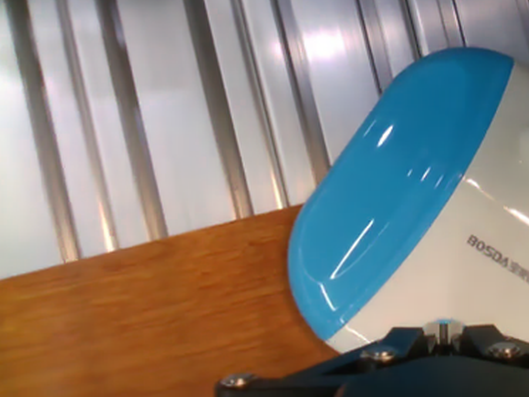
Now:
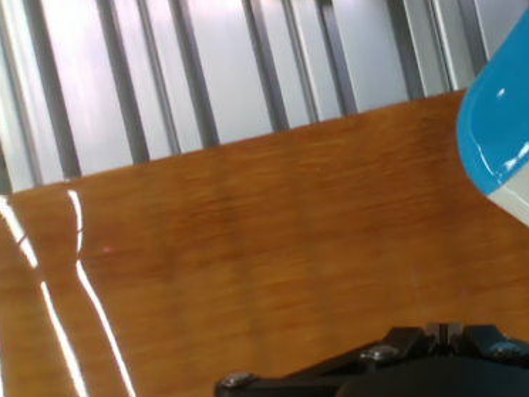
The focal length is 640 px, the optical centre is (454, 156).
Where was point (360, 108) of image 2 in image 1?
[171, 231]
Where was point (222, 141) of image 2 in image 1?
[0, 277]
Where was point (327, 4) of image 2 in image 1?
[134, 103]
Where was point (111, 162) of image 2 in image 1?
out of view
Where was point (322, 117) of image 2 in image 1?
[122, 244]
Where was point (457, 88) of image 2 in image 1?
[293, 203]
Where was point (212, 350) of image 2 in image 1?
out of view
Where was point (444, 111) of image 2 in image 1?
[276, 232]
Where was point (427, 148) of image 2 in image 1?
[254, 279]
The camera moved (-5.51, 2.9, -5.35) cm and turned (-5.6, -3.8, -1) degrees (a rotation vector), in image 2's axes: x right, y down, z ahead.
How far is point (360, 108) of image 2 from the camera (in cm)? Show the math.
In image 1: (171, 231)
Lens distortion: small
Corrected for the turn = (171, 231) rotated by (5.6, 3.8, 1) degrees = (221, 163)
Parallax in x = 221 − 360 = -139 px
Pixels from centre = 221 − 454 = -233 px
Depth = (focal length × move right − pixels from centre × move ahead) / parallax = (640 × (-5.51) − (-233) × (-5.35)) / (-139) = (-3526.4 − 1246.55) / (-139) = -4772.95 / (-139) = 34.3 cm
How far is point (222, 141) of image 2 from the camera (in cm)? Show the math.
In image 1: (0, 277)
Lens distortion: small
Corrected for the turn = (0, 277) rotated by (5.6, 3.8, 1) degrees = (65, 202)
Parallax in x = 65 − 222 = -157 px
Pixels from centre = 65 − 454 = -389 px
Depth = (focal length × move right − pixels from centre × move ahead) / parallax = (640 × (-5.51) − (-389) × (-5.35)) / (-157) = (-3526.4 − 2081.15) / (-157) = -5607.55 / (-157) = 35.7 cm
